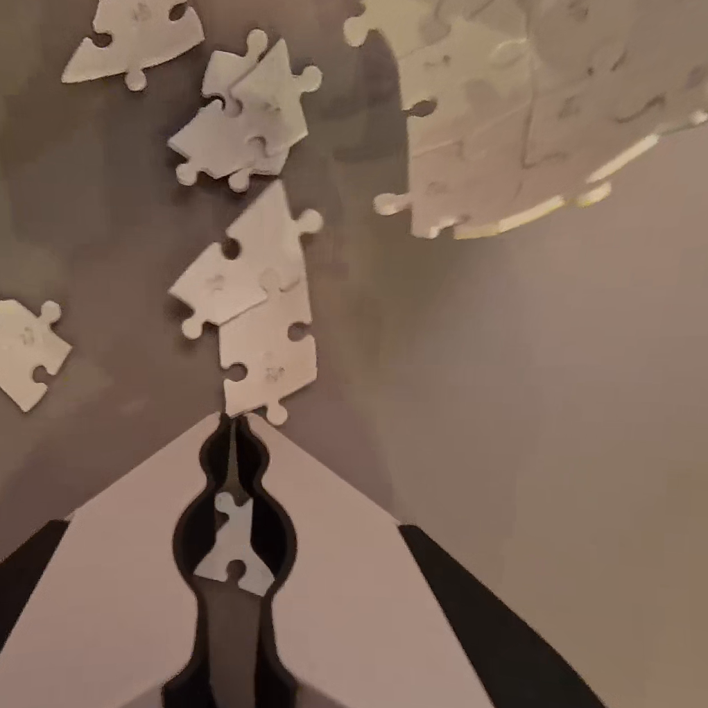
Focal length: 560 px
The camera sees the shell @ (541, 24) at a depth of 14.4 centimetres.
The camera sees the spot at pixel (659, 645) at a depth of 15.3 centimetres.
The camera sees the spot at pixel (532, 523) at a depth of 15.7 centimetres.
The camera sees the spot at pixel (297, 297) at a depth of 16.2 centimetres.
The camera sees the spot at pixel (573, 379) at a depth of 16.6 centimetres.
